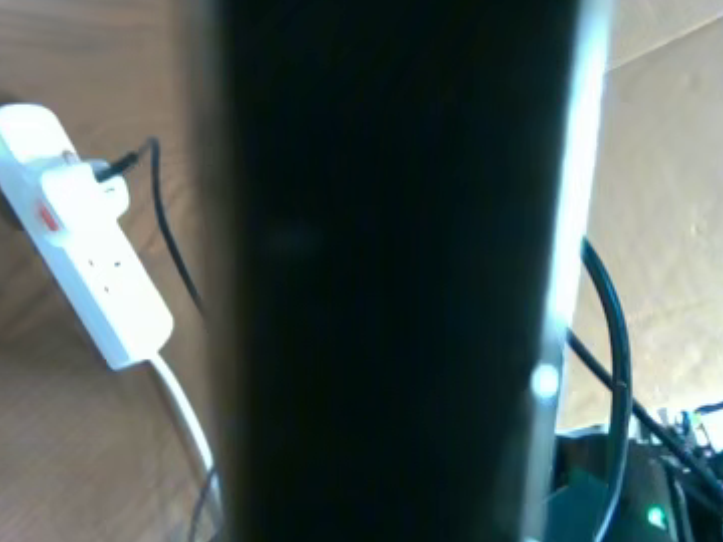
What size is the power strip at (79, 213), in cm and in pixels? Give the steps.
Actual size ≈ 20.6 cm
Edges: (14, 104), (160, 347)
Apparent size = sqrt((160 - 14)^2 + (347 - 104)^2) = 283 px
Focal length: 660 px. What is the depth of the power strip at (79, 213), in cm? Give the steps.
Distance from the camera = focal length * actual size / apparent size = 660 * 20.6 / 283 = 48.0 cm
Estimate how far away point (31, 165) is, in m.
0.45
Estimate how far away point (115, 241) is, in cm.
50.2
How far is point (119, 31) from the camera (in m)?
0.65
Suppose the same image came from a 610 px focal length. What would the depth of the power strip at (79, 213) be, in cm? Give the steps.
Distance from the camera = focal length * actual size / apparent size = 610 * 20.6 / 283 = 44.4 cm
